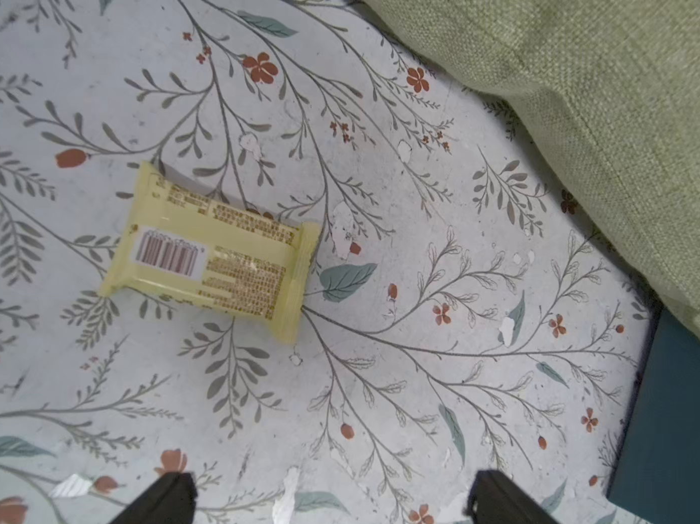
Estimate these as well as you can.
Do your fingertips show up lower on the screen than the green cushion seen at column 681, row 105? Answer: yes
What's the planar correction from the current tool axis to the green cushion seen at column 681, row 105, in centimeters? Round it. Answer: right by 12 cm, up by 9 cm
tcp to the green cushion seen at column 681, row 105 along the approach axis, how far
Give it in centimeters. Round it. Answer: 7 cm
